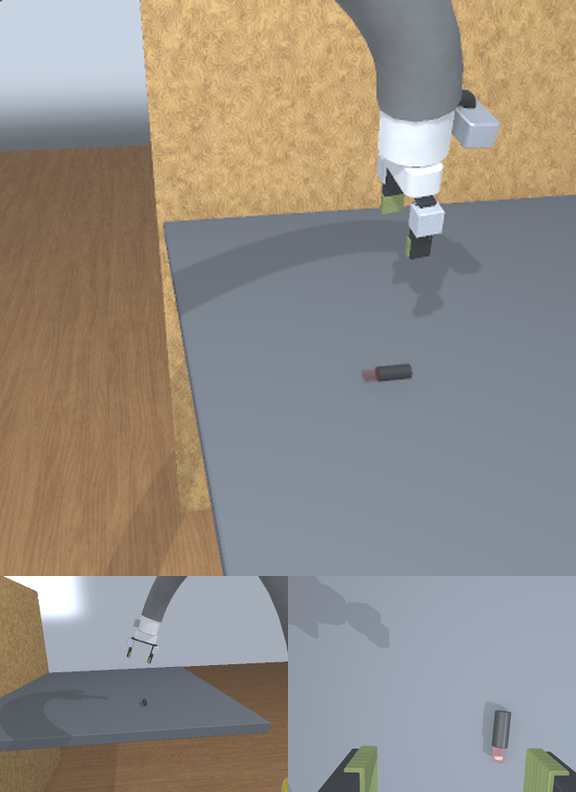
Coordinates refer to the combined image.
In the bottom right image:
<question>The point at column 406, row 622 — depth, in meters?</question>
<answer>Roughly 0.28m from the viewpoint.</answer>
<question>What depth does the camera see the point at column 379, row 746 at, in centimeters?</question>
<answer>Depth: 29cm.</answer>
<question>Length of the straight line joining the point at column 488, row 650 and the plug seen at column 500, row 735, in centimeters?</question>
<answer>It's about 9cm.</answer>
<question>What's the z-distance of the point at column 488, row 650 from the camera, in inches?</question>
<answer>I'd say 10in.</answer>
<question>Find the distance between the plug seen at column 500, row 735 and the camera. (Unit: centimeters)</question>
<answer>The plug seen at column 500, row 735 sits about 23cm away.</answer>
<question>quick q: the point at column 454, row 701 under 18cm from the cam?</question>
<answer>No.</answer>
